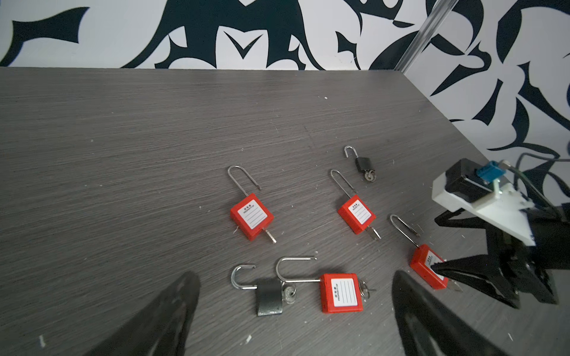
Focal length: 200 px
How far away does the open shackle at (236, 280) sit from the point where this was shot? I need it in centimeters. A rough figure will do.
24
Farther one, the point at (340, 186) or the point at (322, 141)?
point at (322, 141)
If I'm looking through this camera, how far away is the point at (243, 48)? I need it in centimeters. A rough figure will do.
46
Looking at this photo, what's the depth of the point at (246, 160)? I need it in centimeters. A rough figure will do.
33
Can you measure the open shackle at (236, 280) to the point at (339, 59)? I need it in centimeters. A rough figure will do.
61
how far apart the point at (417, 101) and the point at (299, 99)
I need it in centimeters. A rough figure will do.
41
